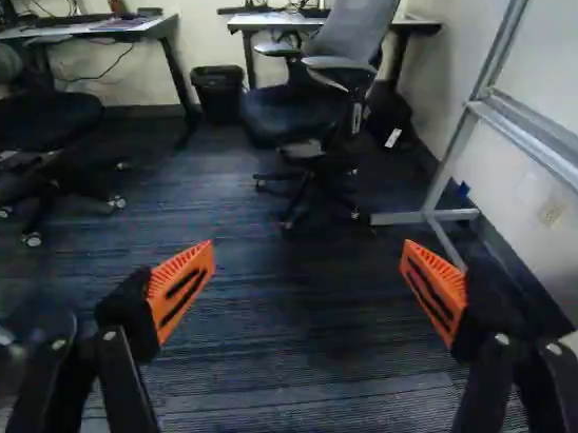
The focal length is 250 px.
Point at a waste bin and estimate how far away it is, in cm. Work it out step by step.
Location: (218, 84)
Edge pixels: (216, 66), (216, 123)
Size in the image = 123 - 66 = 57 px
Physical size: about 42.0 cm
Depth = focal length * physical size / size in the image = 250 * 42.0 / 57 = 184.2 cm
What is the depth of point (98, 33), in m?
1.27
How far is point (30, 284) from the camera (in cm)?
100.8
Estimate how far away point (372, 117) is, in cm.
200.0
